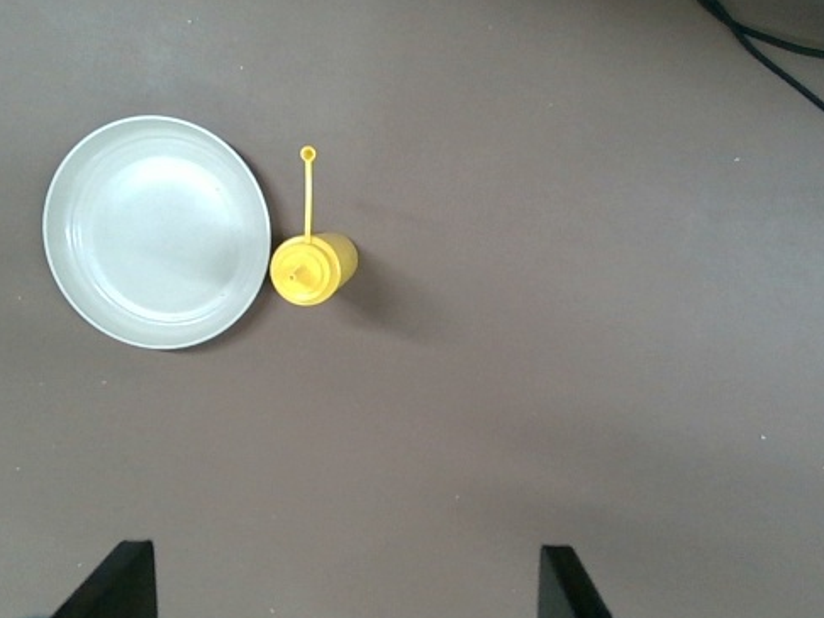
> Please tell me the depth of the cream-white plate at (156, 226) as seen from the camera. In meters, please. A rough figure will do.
0.58
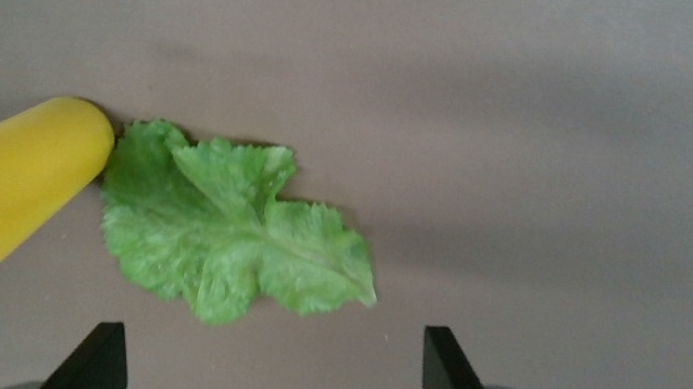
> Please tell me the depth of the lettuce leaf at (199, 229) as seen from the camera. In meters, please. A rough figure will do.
0.29
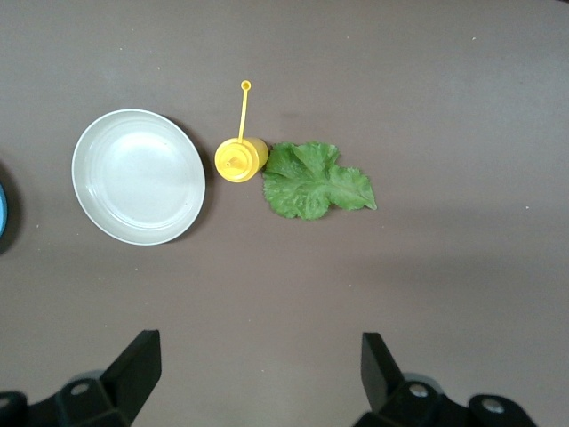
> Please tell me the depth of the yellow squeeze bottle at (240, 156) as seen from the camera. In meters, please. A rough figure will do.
0.35
